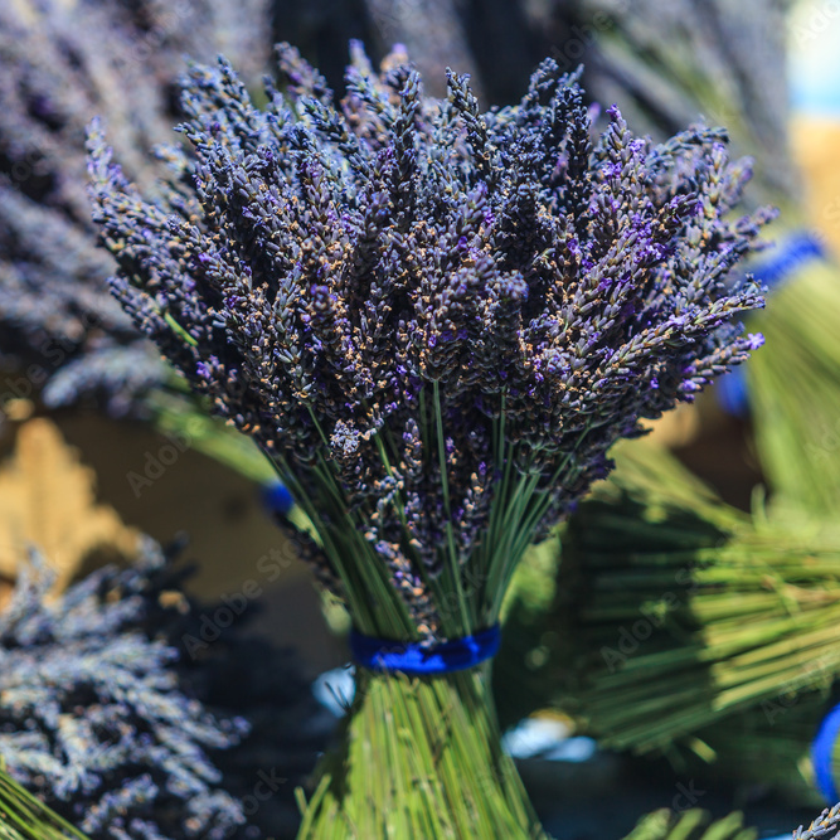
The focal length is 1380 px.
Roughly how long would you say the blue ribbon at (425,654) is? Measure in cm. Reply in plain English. It comes to about 4.4 centimeters.
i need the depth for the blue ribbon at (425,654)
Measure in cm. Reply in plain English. About 40.7 centimeters from the camera.
